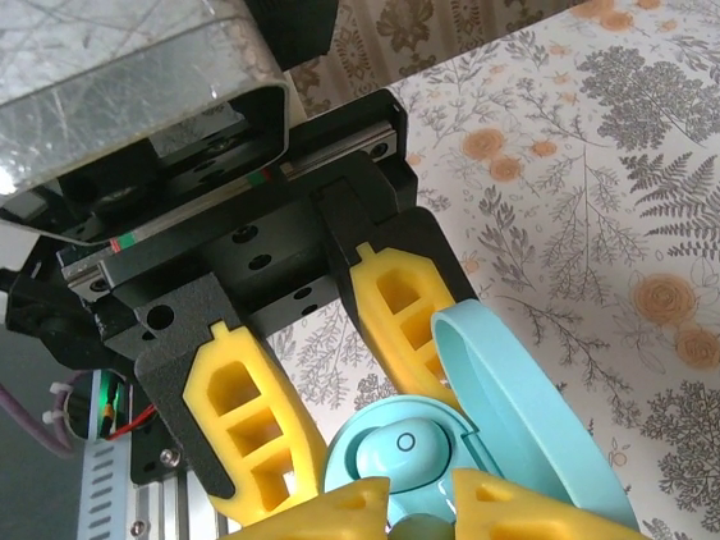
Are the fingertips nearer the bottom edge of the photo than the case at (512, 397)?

yes

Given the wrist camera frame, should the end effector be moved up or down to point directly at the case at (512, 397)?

up

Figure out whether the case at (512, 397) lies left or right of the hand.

right

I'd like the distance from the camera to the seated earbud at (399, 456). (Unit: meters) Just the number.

0.108

